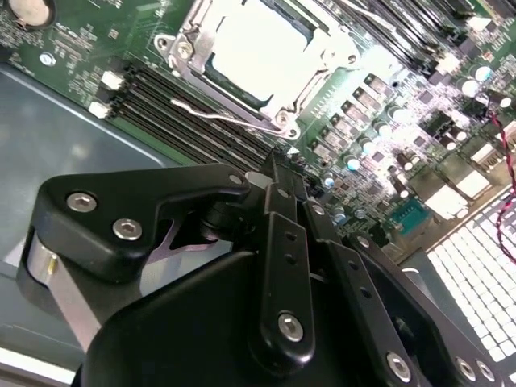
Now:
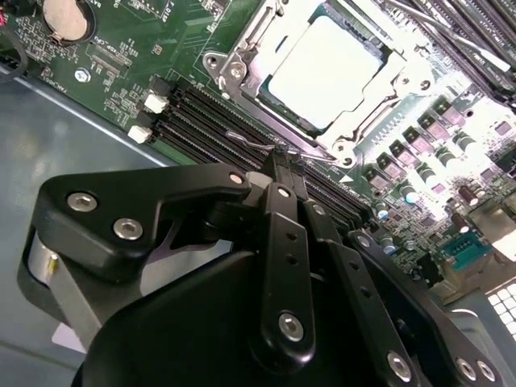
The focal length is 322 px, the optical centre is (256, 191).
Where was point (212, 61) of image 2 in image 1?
[163, 43]
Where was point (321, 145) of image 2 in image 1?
[266, 117]
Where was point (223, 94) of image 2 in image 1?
[174, 72]
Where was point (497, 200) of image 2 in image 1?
[432, 166]
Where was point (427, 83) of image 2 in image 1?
[354, 57]
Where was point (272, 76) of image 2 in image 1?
[214, 53]
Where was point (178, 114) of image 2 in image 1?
[136, 92]
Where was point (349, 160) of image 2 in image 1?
[294, 132]
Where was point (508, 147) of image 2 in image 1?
[433, 115]
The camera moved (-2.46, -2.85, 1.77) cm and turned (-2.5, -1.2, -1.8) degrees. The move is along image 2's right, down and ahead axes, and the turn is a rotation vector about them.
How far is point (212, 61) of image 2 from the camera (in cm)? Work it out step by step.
In image 1: (163, 43)
Lens distortion: small
Corrected for the turn = (163, 43) rotated by (2.5, 1.2, 1.8) degrees = (173, 24)
Parallax in x = 173 − 212 = -39 px
Pixels from centre = 173 − 256 = -83 px
Depth = (focal length × move right − pixels from centre × move ahead) ÷ parallax = (322 × (-2.46) − (-83) × 1.77) ÷ (-39) = (-792.12 − (-146.91)) ÷ (-39) = -645.21 ÷ (-39) = 16.5 cm
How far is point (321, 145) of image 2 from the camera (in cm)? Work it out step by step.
In image 1: (266, 117)
Lens distortion: small
Corrected for the turn = (266, 117) rotated by (2.5, 1.2, 1.8) degrees = (275, 102)
Parallax in x = 275 − 321 = -46 px
Pixels from centre = 275 − 256 = 19 px
Depth = (focal length × move right − pixels from centre × move ahead) ÷ parallax = (322 × (-2.46) − 19 × 1.77) ÷ (-46) = (-792.12 − 33.63) ÷ (-46) = -825.75 ÷ (-46) = 18.0 cm
